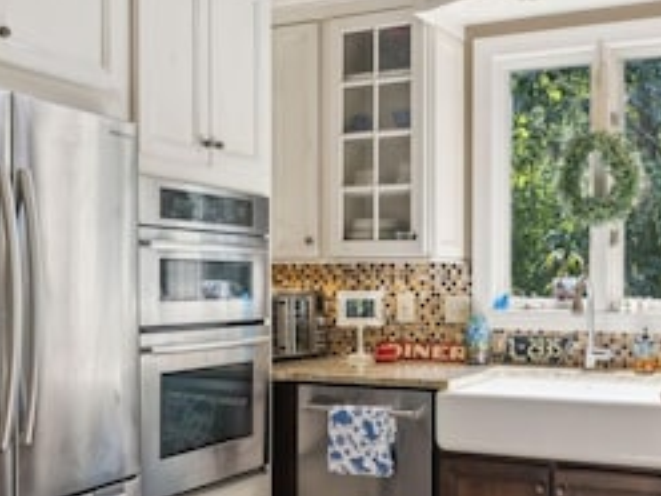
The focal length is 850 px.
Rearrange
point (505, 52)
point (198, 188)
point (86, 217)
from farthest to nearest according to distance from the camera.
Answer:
point (505, 52)
point (198, 188)
point (86, 217)

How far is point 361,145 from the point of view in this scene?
12.7 ft

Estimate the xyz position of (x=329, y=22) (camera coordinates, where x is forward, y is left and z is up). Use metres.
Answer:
(3.95, -0.02, 1.00)

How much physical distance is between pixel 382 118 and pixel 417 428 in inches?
55.7

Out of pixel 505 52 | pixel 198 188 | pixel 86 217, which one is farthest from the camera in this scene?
pixel 505 52

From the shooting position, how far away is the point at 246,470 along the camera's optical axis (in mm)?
3303

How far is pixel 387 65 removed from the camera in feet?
12.5

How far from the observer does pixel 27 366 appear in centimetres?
239

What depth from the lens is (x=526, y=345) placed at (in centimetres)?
362

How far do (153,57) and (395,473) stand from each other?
5.56ft

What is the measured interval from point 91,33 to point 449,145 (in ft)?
5.16

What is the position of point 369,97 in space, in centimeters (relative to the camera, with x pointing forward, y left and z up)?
(387, -19, 67)

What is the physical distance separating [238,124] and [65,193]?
978 millimetres

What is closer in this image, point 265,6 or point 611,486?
point 611,486

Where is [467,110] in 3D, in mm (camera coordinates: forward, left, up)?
(3885, -640, 627)

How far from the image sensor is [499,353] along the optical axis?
3699 mm

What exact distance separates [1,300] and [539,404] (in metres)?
1.68

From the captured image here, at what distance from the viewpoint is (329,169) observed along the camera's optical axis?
3.92 m

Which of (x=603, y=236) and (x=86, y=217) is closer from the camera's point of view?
(x=86, y=217)

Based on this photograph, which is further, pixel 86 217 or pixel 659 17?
pixel 659 17

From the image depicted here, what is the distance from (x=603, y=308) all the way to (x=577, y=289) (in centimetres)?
14

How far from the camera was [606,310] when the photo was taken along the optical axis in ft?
11.5

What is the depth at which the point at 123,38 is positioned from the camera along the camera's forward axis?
2926 mm
